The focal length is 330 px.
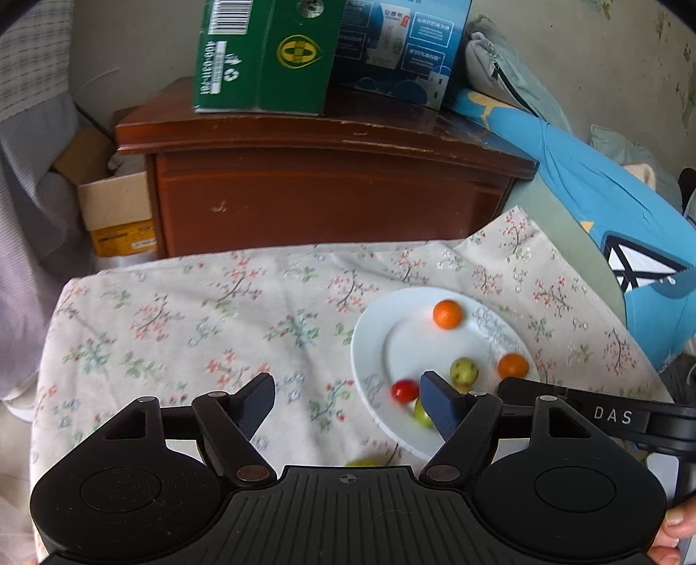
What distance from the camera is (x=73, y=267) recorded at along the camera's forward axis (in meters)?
0.373

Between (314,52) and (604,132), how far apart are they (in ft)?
3.435

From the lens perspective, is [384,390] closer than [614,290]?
Yes

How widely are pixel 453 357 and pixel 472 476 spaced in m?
0.267

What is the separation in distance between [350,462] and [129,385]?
7.57 inches

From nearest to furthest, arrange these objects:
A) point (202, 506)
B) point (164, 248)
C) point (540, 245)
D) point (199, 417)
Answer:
point (202, 506), point (199, 417), point (164, 248), point (540, 245)

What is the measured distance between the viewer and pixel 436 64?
41.6 centimetres

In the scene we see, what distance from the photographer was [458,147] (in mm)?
316

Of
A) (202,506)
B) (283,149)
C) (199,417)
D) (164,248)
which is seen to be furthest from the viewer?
(164,248)

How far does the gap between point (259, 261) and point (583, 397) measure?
33.3 cm

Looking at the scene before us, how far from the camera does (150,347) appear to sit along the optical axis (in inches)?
10.01

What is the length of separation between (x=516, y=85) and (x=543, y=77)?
515mm

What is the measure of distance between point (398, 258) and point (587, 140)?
940mm

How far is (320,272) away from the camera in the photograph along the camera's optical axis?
351 millimetres

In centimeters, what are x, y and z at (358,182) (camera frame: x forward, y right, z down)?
(33.2, 1.0, -12.6)

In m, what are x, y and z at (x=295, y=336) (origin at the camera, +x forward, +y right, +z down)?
(0.298, -0.050, 0.033)

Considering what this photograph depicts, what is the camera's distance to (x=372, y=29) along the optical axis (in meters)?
0.388

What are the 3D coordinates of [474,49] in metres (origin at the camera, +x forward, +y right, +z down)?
(0.367, 0.195, -0.392)

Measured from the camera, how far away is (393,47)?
40.6 cm

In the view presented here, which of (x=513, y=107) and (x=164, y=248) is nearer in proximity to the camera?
(x=164, y=248)

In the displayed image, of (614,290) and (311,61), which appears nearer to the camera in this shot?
(311,61)

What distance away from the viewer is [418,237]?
0.424 m

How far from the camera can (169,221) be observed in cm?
29.0
